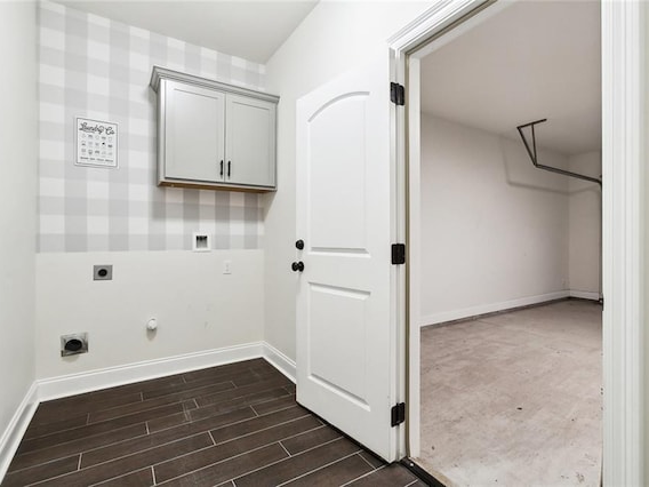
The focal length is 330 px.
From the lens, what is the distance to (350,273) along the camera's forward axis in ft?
5.81

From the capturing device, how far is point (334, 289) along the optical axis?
1880 millimetres

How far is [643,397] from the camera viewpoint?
0.86 meters

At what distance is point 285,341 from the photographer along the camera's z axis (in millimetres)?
2655

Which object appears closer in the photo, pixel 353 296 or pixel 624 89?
pixel 624 89

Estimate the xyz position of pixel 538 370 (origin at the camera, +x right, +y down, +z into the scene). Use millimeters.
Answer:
(1740, 1035, 2700)

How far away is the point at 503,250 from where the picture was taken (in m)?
4.88

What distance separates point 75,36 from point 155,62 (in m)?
0.50

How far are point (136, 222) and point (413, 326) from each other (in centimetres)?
210

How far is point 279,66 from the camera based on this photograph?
2.76 metres

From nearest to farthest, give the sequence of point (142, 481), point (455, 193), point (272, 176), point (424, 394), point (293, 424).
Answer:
point (142, 481)
point (293, 424)
point (424, 394)
point (272, 176)
point (455, 193)

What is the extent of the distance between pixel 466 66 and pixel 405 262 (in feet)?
7.42

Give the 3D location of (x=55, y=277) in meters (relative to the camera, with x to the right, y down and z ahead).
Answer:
(-1.81, 0.23, 2.22)

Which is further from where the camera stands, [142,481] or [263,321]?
[263,321]

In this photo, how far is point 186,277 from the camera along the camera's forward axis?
2.68 m

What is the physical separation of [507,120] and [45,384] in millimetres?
5257

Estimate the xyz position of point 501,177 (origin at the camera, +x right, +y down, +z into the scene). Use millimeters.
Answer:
(2564, -955, 4825)

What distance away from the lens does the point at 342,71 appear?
203 cm

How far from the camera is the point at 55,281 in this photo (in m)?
2.23

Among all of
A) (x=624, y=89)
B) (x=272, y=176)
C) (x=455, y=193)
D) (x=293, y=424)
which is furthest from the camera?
(x=455, y=193)

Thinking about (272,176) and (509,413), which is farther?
(272,176)

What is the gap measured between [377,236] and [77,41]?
2.48 meters

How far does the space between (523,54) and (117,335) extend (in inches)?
151
